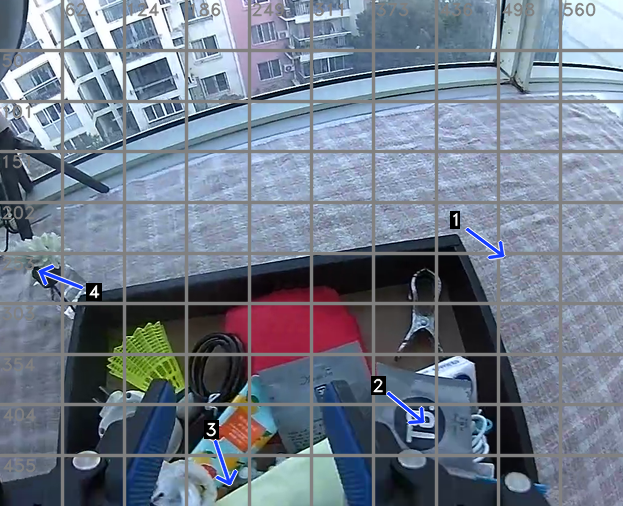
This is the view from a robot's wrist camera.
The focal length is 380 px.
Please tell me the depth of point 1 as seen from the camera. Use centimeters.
approximately 35.9 centimetres

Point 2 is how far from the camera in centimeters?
approximately 21.3 centimetres

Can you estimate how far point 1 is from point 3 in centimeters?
approximately 32.9 centimetres

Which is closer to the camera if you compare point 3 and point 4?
point 3

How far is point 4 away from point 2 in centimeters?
approximately 35.6 centimetres

